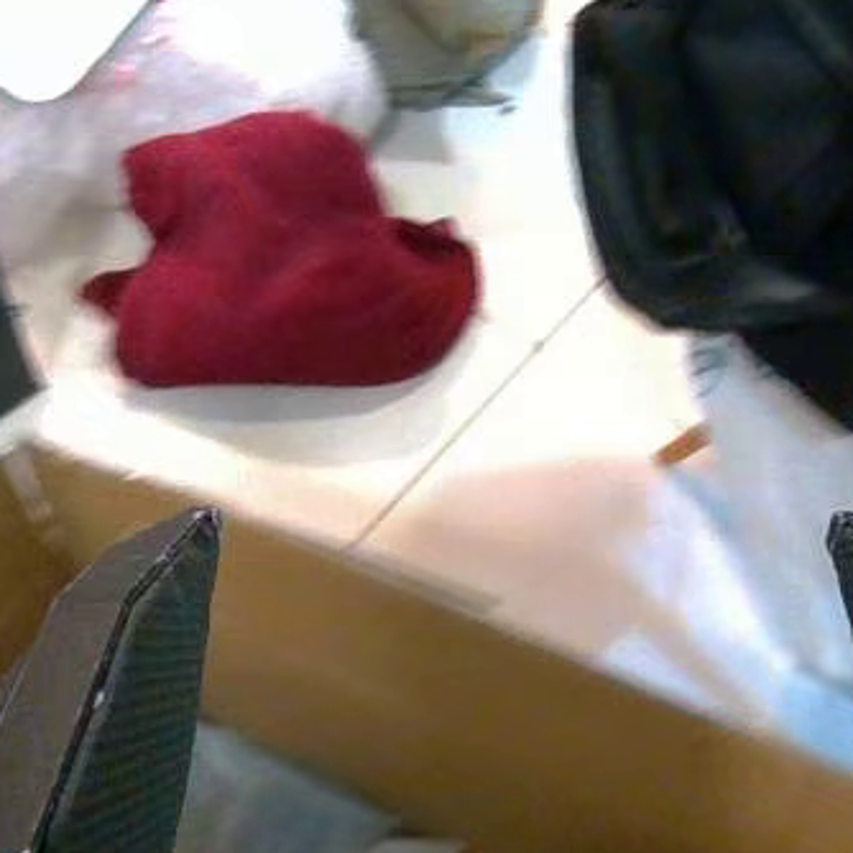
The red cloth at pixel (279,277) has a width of 33 centimeters.
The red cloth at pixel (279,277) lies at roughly 94 centimeters from the camera.
